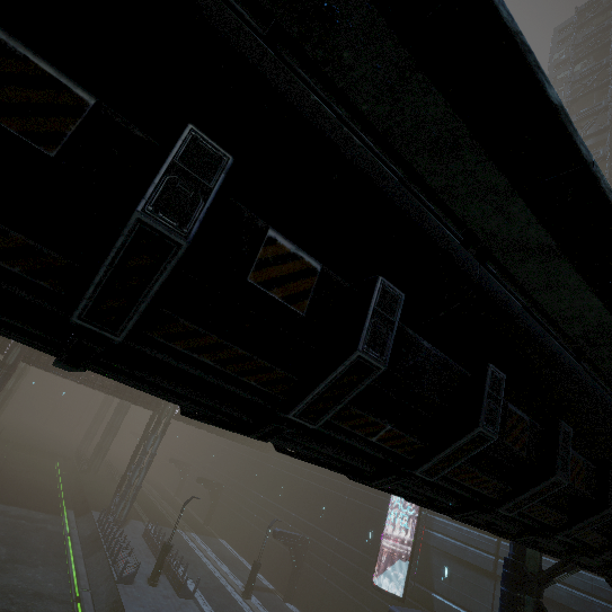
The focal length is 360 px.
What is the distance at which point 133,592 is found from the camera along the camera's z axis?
20.7 m

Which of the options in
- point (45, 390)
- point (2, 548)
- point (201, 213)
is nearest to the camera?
point (201, 213)

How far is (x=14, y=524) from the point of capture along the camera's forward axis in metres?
26.0

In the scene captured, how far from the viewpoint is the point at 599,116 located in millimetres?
48088

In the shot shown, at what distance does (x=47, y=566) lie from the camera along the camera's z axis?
2210 centimetres

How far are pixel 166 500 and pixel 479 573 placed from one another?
41.1 m

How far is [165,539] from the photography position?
32.1 m

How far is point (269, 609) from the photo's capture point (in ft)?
84.5

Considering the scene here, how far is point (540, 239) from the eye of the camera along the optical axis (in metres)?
2.84

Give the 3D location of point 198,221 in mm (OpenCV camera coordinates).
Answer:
(-481, -377, 1603)

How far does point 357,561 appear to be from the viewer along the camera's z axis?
25.9 m

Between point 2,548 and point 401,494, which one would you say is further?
point 2,548

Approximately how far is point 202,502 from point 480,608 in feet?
122

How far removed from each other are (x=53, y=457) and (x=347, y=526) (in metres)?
46.4

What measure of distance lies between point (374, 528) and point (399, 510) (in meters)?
2.67

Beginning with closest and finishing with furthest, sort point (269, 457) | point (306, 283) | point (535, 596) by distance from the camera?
1. point (306, 283)
2. point (535, 596)
3. point (269, 457)

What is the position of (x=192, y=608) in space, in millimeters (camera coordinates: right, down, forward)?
(-7181, 18947, 21562)

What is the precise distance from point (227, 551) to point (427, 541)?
22352 millimetres

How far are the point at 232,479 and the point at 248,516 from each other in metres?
6.73

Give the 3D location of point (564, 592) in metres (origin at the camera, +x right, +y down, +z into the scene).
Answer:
(12.38, 13.78, 17.41)

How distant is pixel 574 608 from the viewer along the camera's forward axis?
1688cm

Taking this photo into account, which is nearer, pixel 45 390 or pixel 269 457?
pixel 269 457
